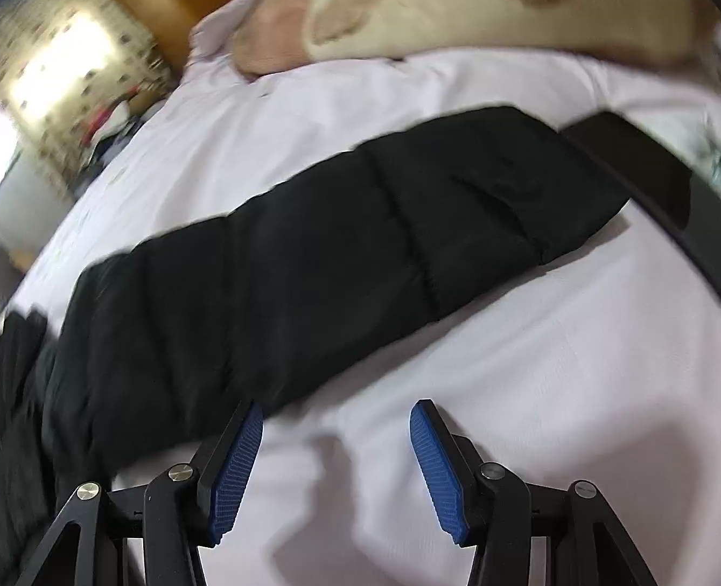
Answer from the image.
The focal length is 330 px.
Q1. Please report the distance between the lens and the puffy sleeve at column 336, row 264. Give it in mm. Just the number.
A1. 147

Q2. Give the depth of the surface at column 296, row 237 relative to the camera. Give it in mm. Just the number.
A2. 161

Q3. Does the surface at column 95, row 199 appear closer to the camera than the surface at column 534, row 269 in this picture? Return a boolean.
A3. false

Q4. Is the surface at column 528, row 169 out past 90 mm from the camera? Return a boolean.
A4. true

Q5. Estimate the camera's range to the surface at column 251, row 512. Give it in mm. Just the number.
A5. 114

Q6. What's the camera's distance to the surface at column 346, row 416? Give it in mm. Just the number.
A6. 128

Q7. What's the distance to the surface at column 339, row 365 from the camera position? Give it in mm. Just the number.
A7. 134

